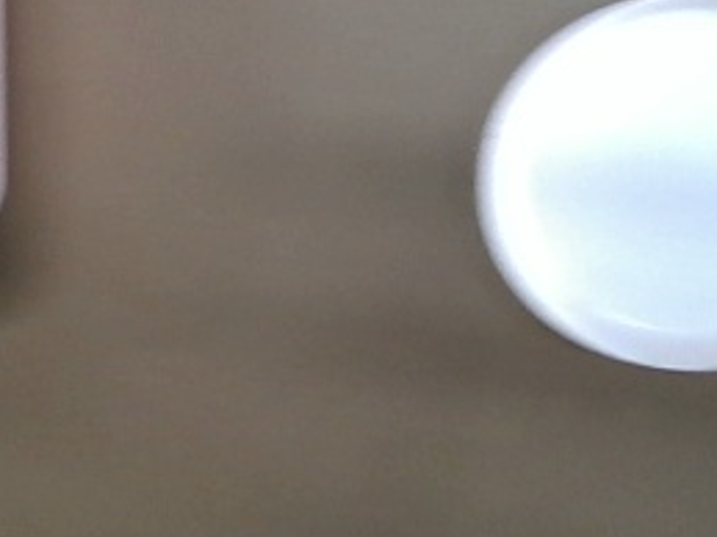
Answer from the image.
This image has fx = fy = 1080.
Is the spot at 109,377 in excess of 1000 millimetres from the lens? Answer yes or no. No.
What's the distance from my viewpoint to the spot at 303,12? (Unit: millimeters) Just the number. 570
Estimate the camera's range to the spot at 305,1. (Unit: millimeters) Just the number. 569
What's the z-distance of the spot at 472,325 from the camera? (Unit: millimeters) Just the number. 595
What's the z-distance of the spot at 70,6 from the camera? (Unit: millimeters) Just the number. 601
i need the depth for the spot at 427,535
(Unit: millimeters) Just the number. 636
